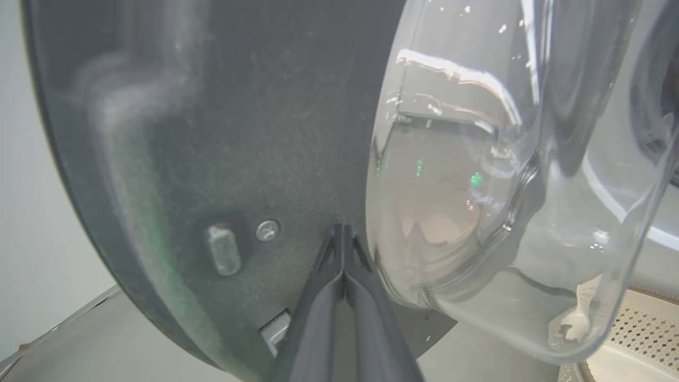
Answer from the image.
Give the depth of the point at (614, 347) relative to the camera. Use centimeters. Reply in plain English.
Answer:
The camera is separated from the point at (614, 347) by 41.9 centimeters.
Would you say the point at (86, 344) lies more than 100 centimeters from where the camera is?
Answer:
No
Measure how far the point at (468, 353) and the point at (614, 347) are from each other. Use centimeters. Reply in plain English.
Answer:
As the crow flies, the point at (468, 353) to the point at (614, 347) is 24.6 centimeters.
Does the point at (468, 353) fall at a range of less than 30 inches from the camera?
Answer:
Yes
